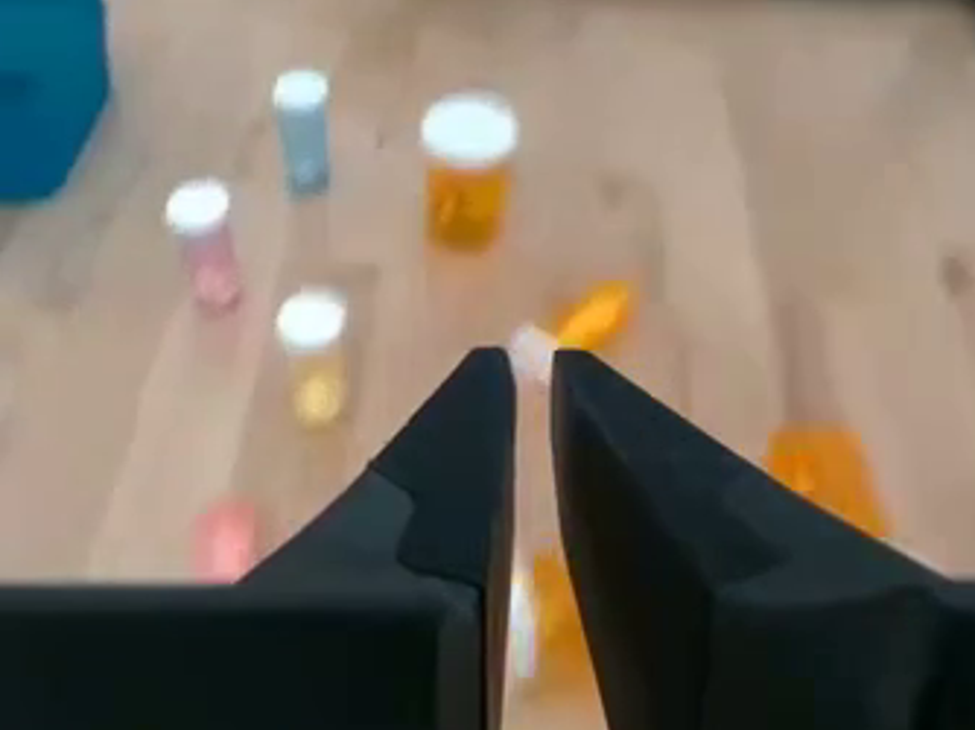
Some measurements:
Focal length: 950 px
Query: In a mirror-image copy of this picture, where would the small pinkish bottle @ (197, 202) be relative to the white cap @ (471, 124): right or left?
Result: right
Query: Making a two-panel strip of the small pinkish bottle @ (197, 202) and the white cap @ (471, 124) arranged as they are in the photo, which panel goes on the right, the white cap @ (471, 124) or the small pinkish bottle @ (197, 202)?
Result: the white cap
